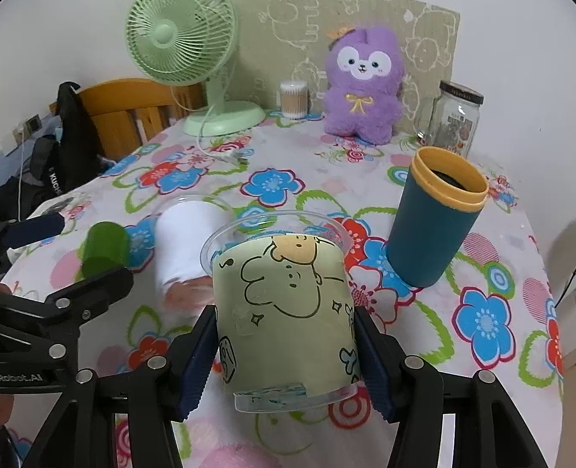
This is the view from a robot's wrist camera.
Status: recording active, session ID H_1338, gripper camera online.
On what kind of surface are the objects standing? A colourful floral cloth
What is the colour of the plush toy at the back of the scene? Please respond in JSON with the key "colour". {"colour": "purple"}
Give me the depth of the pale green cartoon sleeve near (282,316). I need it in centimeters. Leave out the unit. 8.4
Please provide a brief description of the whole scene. A black gripper holds a pale, rounded object with a brown pattern above a surface covered in a colourful floral cloth. Behind it are several items, including a dark cylindrical container, a glass jar, a plush toy and an electric fan. A pale wall with a patterned panel is visible in the background.
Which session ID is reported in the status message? The reported session ID is H_1338.
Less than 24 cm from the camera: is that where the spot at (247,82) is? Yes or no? No
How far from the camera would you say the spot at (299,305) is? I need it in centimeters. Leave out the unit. 8.6
